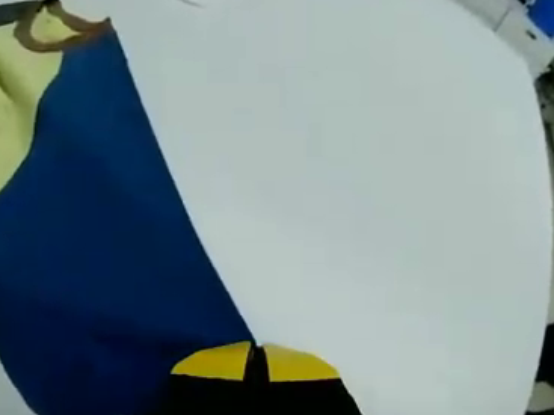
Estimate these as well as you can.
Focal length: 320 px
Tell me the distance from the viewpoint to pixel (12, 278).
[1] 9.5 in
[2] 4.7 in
[2] 4.7 in
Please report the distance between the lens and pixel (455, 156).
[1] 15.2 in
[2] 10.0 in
[2] 10.0 in
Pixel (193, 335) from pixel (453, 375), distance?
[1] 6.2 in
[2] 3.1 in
[1] 6.2 in
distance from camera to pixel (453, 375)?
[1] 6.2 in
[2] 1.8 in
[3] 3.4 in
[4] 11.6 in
[1] 6.2 in
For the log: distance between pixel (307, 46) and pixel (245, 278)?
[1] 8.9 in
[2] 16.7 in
[1] 8.9 in
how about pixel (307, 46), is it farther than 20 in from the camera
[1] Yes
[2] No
[2] No
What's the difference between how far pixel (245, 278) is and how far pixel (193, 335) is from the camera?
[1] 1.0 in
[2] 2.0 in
[1] 1.0 in
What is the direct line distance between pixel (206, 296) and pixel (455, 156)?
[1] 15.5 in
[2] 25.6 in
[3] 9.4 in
[3] 9.4 in
